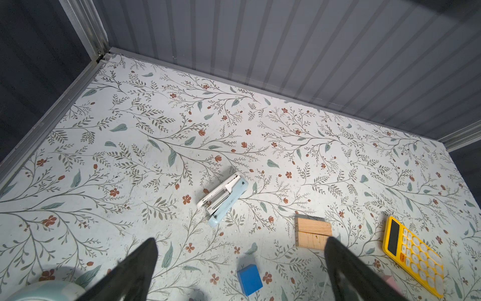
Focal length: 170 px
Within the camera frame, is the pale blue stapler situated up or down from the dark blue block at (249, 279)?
up
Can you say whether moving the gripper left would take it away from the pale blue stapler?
no
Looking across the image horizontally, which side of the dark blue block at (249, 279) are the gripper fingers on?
left
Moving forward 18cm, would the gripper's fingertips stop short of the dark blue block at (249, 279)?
no
